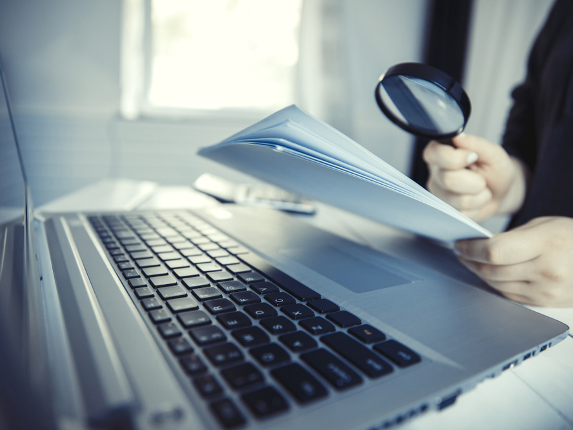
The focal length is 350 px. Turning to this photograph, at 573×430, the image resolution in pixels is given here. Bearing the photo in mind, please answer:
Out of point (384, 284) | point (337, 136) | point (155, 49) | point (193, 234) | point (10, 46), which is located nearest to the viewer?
point (337, 136)

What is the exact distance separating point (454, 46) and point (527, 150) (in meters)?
1.38

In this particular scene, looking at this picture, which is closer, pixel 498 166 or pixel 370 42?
pixel 498 166

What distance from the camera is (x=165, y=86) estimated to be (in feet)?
7.55

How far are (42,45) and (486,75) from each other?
244 centimetres

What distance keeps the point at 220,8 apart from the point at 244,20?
0.53ft

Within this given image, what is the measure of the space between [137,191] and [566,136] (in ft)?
3.48

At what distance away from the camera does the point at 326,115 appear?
2.12 metres

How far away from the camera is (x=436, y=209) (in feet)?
1.00

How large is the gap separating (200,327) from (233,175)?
1905 millimetres

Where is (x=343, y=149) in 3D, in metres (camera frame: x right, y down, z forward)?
(0.05, -0.06, 0.30)

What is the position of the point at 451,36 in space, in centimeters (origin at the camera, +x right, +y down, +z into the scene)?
(97, -104, 205)

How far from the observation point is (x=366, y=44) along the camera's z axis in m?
2.23

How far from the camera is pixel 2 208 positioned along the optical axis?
29cm

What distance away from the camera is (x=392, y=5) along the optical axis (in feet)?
7.23

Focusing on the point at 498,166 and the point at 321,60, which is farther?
the point at 321,60

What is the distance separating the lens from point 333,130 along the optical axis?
30 centimetres

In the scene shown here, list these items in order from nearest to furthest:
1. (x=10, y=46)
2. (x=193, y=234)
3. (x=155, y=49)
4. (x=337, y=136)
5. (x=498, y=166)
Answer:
(x=337, y=136), (x=193, y=234), (x=498, y=166), (x=10, y=46), (x=155, y=49)

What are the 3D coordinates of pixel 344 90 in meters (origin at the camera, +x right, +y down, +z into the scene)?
(0.35, -0.75, 2.13)

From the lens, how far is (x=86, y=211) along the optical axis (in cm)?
70

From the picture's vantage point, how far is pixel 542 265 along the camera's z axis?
1.20ft

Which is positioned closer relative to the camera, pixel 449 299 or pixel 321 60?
pixel 449 299

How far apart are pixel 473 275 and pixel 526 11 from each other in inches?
78.8
